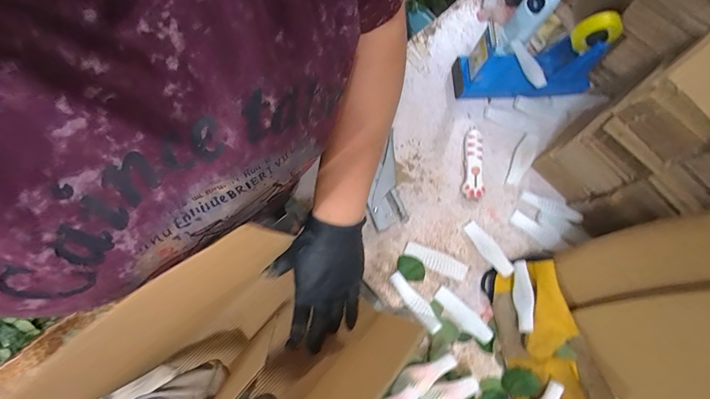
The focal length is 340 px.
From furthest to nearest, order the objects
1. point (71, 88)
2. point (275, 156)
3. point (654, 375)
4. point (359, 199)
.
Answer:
point (654, 375), point (359, 199), point (275, 156), point (71, 88)

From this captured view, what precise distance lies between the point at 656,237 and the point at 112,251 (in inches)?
19.05

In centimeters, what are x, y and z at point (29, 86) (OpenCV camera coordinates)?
(-13.5, -4.7, 14.1)

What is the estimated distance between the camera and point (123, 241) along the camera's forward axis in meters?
0.18

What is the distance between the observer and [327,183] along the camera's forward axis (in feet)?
1.10

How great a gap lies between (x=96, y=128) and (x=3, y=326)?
125.1 cm

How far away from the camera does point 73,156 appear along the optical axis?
0.16 m

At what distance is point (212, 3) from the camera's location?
0.16 metres

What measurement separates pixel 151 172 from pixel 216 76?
6.2 centimetres

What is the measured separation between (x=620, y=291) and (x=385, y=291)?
28.6 centimetres

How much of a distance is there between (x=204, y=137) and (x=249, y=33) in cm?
6.0

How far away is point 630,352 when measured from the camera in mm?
438

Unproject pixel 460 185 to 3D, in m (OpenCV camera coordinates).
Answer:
(0.162, -0.021, 0.521)

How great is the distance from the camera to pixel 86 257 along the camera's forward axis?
17.6cm

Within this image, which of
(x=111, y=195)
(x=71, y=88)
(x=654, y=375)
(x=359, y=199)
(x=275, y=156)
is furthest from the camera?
(x=654, y=375)

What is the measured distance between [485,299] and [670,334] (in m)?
0.20

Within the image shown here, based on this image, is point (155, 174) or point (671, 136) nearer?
point (155, 174)

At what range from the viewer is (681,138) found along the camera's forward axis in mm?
367

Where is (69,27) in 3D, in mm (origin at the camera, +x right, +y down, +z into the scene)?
(-123, -74, 147)

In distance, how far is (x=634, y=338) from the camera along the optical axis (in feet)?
1.40

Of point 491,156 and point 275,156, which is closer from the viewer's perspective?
point 275,156

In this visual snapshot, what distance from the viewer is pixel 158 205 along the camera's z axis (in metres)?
0.19

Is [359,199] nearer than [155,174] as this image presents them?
No
